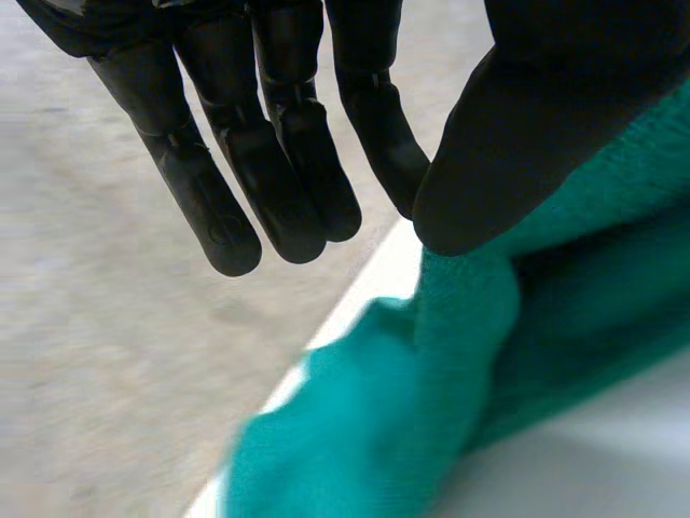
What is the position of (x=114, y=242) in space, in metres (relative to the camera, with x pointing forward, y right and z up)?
(0.498, -0.274, 0.024)

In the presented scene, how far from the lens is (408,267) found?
46.2 centimetres

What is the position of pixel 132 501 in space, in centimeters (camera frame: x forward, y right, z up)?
(44.6, -22.8, -25.4)

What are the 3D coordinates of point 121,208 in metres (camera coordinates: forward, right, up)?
(0.510, -0.272, 0.065)

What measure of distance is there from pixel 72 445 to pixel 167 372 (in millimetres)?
112

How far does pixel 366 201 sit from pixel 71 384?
453 mm

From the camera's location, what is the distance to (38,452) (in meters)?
0.42

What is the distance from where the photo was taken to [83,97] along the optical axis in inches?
20.50

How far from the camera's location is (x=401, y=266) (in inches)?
19.09

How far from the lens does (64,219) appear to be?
48.0 centimetres

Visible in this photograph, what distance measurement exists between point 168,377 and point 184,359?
2.6 centimetres

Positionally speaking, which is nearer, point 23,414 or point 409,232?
point 23,414

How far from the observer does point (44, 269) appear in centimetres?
46.1

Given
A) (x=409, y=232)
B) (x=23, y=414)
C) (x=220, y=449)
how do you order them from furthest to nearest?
(x=409, y=232) → (x=220, y=449) → (x=23, y=414)

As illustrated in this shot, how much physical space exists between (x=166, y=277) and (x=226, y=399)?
165mm

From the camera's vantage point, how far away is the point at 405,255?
50.3cm

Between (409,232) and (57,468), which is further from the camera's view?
(409,232)

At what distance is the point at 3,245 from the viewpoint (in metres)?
0.45

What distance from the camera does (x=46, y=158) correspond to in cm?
48.7

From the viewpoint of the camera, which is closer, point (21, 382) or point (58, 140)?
point (21, 382)

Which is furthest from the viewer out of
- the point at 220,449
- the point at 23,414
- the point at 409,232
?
the point at 409,232

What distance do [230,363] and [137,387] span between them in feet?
0.34

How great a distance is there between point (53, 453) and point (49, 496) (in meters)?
0.04
